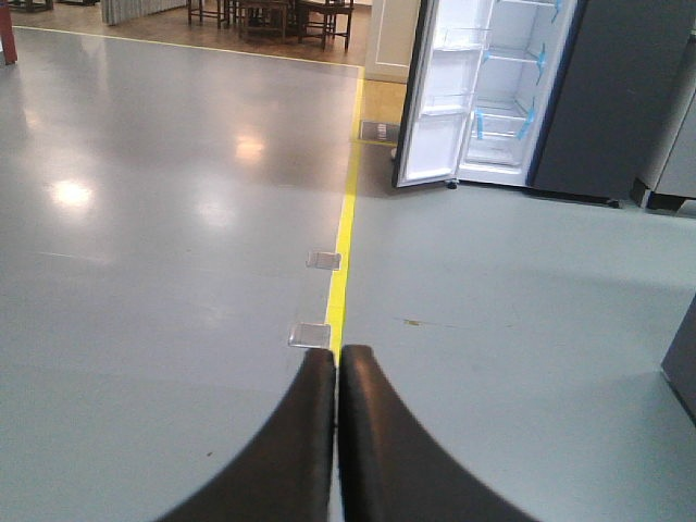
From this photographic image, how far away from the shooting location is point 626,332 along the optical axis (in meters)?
1.731

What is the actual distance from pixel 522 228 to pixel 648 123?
0.815 meters

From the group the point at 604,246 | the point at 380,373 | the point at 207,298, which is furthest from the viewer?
the point at 604,246

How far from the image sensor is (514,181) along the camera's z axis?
108.27 inches

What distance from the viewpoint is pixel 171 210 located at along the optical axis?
222.5 centimetres

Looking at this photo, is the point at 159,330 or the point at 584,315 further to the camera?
the point at 584,315

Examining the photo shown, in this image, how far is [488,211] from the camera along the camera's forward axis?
2493 mm

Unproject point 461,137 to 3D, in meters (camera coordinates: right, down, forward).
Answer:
(0.604, -0.483, 2.566)

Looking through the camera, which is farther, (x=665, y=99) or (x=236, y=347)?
(x=665, y=99)

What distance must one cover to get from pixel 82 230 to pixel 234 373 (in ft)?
3.237

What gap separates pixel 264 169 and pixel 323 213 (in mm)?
565

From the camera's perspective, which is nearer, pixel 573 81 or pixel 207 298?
pixel 207 298

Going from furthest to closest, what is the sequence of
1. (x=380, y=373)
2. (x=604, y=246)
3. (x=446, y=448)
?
(x=604, y=246)
(x=446, y=448)
(x=380, y=373)

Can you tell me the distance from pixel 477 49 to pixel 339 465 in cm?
245.9

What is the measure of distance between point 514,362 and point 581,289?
22.41 inches

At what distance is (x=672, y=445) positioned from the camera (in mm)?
1315

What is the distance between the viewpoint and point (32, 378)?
1.338 metres

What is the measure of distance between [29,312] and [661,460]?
5.585ft

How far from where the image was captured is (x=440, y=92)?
238.2cm

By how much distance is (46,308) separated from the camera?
1.583 metres

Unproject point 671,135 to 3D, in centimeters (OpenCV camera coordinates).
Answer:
(159.8, -49.1, 256.7)

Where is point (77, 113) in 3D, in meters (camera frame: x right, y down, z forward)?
(-1.548, -0.755, 3.261)

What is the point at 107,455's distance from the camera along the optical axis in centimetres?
115.8
